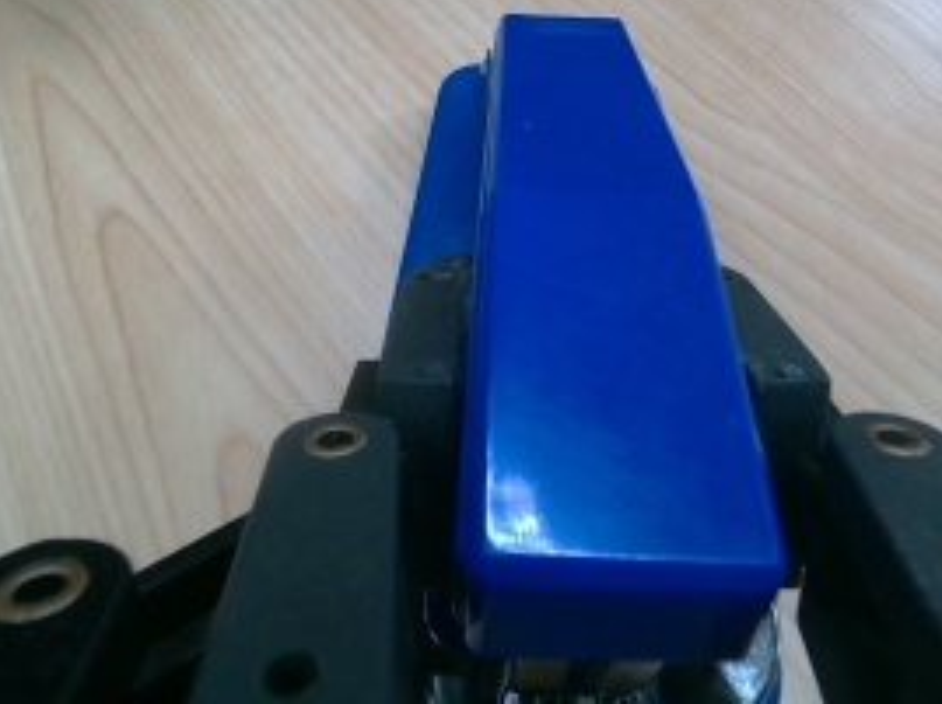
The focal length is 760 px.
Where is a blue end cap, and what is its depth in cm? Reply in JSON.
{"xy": [618, 523], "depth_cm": 6.2}
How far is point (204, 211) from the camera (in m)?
0.152
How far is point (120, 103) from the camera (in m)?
0.171
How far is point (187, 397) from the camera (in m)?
0.127
